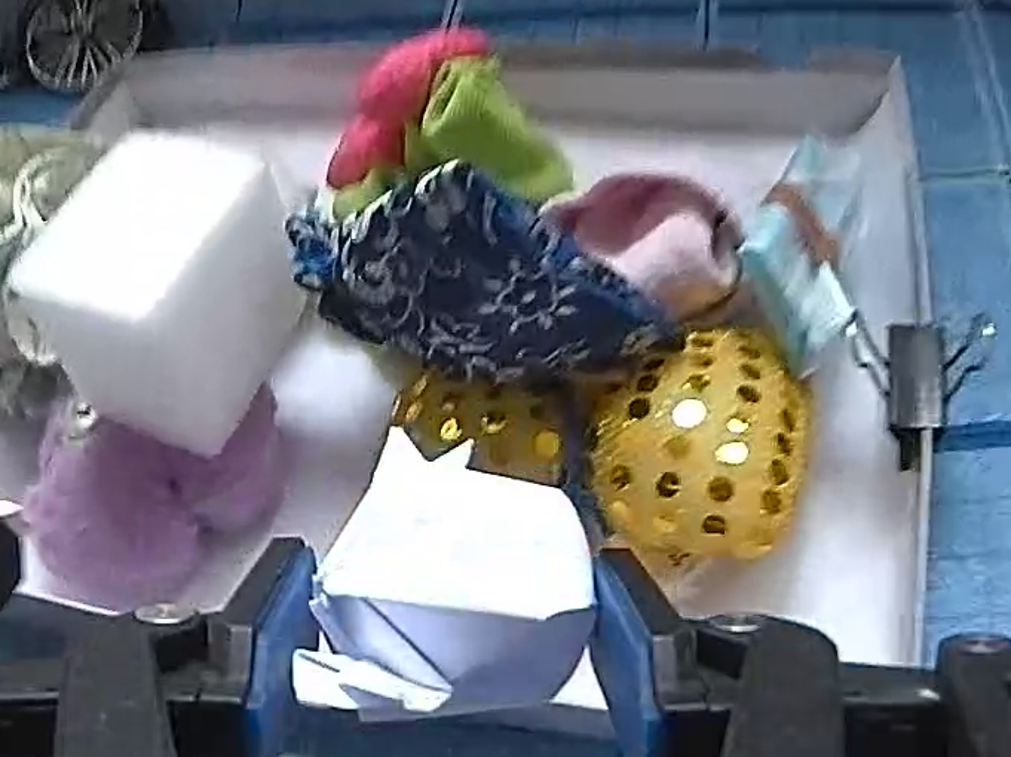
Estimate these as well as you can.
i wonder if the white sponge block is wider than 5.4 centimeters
Yes.
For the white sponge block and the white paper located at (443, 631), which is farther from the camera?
white sponge block
